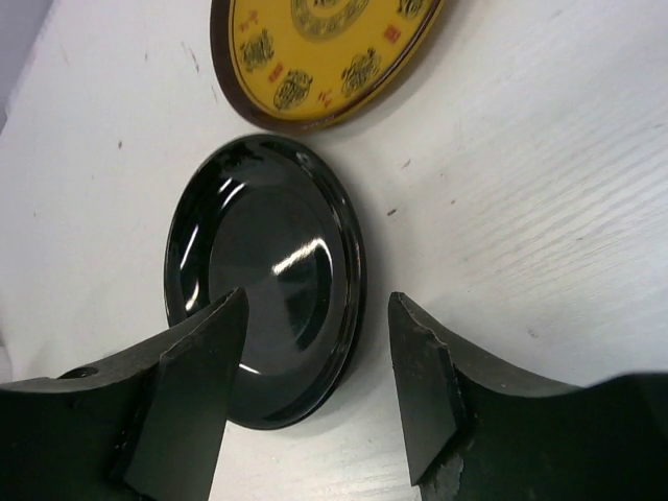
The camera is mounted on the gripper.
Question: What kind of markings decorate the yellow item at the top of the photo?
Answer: Ornate dark motifs and small red marks

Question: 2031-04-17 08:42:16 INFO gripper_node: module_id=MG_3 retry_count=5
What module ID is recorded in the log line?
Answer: The recorded module ID is MG_3.

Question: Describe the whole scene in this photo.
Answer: A shiny black plate and a yellow decorated plate with a brown rim lie on a pale, whitish surface. The dark fingers of a gripper reach in from the bottom edge, and a few small dark marks are scattered over the surface.

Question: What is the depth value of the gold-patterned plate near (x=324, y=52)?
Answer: About 0.201 meters

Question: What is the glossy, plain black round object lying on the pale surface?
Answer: It is a black plate.

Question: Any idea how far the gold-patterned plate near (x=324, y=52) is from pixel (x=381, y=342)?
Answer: About 0.143 meters

